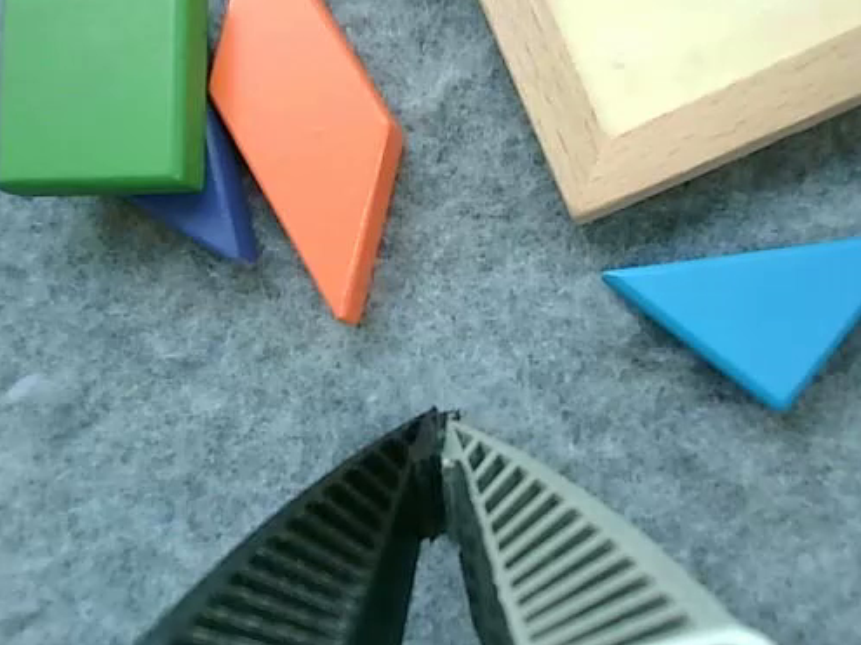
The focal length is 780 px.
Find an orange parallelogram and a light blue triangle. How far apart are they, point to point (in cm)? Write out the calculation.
Orange parallelogram: at (303, 112), depth ≈ 12.9 cm
Light blue triangle: at (773, 308), depth ≈ 11.2 cm
Difference in the image plane ≈ 7.8 cm
Depth difference = 12.9 - 11.2 = 1.7 cm
Straight-line distance = sqrt(difference in the image plane^2 + depth difference^2) = sqrt(7.8^2 + 1.7^2) = 8.0 cm
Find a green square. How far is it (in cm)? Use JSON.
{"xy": [100, 86], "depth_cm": 12.8}
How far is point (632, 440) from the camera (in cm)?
12.4
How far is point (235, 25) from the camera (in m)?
0.133
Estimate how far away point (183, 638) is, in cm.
8.0
